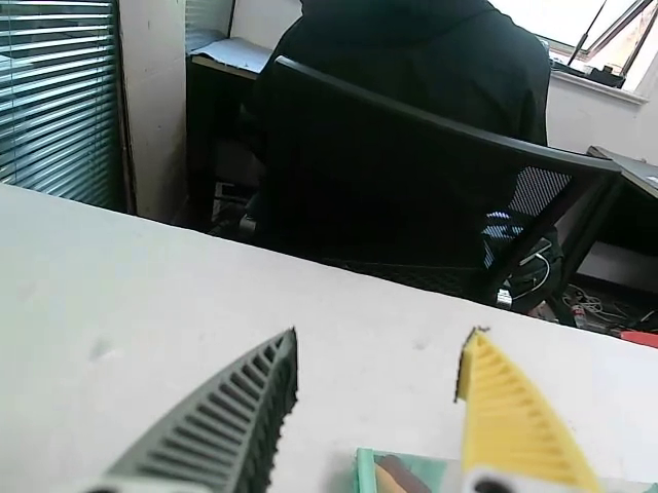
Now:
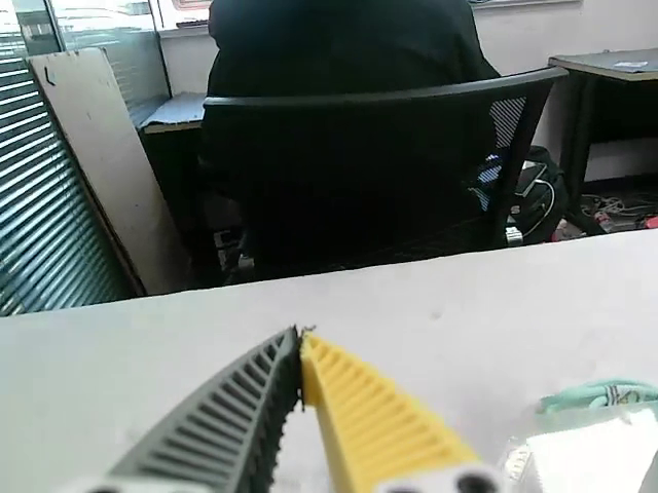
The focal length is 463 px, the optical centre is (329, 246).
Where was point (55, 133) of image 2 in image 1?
[110, 26]
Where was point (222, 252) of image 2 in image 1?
[218, 202]
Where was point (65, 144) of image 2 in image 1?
[116, 40]
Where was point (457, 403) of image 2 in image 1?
[415, 436]
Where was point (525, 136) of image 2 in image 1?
[554, 212]
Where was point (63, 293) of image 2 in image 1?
[56, 181]
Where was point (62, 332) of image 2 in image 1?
[58, 222]
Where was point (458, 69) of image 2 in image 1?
[517, 124]
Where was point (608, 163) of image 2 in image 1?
[603, 264]
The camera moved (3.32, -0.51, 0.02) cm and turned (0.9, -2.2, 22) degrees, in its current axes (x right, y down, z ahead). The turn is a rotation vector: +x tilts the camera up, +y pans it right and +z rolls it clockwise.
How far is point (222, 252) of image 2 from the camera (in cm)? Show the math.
In image 1: (218, 202)
Lens distortion: small
Corrected for the turn = (218, 202) rotated by (-0.9, 2.2, -22) degrees = (229, 250)
Shift in x = 229 - 222 = 7 px, too small to triangulate
Estimated depth ≈ 174.7 cm
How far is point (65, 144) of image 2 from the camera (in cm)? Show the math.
In image 1: (116, 40)
Lens distortion: small
Corrected for the turn = (116, 40) rotated by (-0.9, 2.2, -22) degrees = (80, 141)
Shift in x = 80 - 65 = 15 px
Pixels from centre = 80 - 329 = -249 px
Depth = (focal length × move right - pixels from centre × move ahead) / shift = (463 × 3.32 - (-249) × 0.02) / 15 = (1537.16 - (-4.98)) / 15 = 1542.14 / 15 = 102.8 cm
